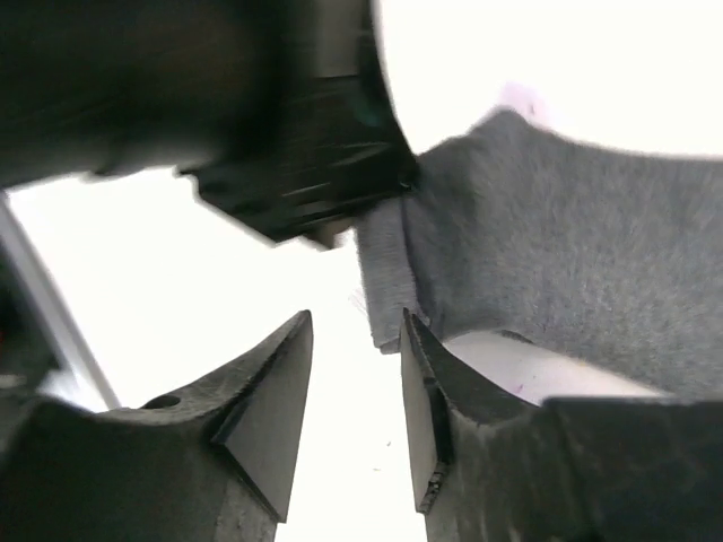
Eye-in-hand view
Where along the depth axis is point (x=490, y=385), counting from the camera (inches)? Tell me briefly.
I'd estimate 3.4 inches.

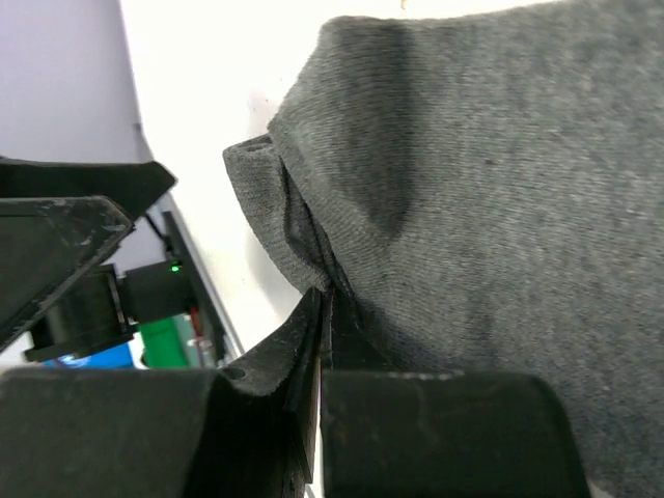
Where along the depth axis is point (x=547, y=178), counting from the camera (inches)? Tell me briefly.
I'd estimate 3.0 inches.

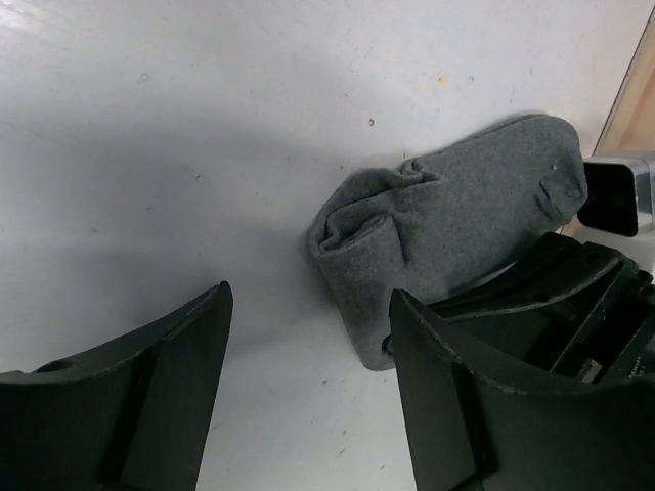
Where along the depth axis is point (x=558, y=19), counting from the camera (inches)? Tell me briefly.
I'd estimate 8.5 inches.

